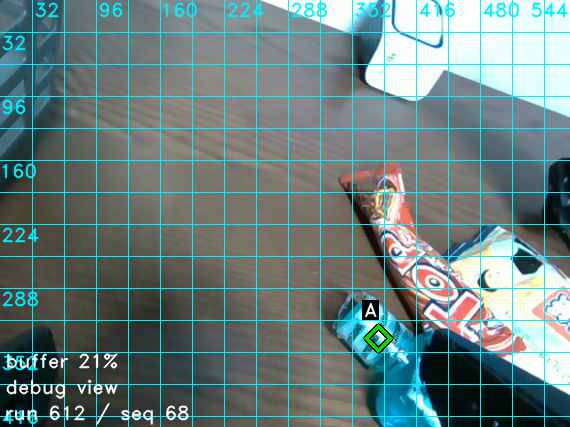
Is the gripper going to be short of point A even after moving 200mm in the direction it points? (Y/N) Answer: N
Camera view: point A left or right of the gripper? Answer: Right
